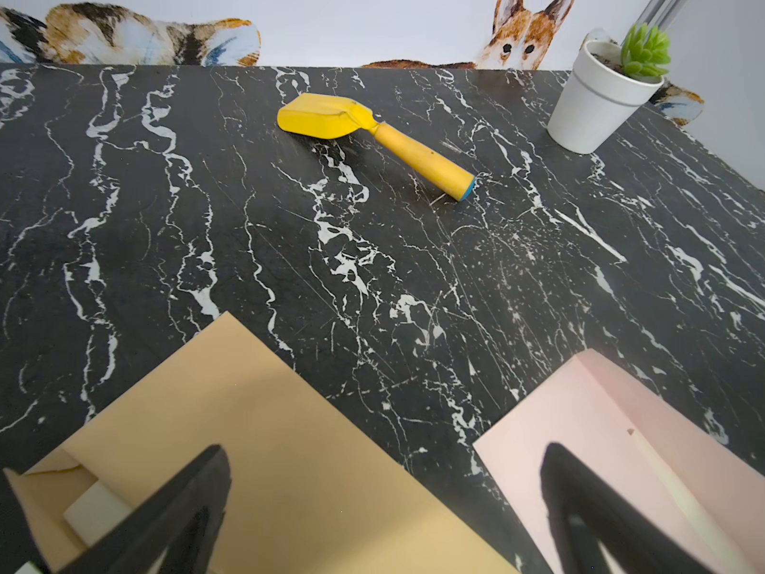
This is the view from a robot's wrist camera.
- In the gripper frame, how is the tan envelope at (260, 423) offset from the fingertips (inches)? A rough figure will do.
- 3 inches left; 2 inches down; 2 inches forward.
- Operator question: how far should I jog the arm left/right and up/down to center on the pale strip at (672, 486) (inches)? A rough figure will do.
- 7 inches right; 4 inches down.
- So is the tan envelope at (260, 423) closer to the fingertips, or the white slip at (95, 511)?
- The tan envelope.
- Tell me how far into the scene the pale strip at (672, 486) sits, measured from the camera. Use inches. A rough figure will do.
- 8 inches.
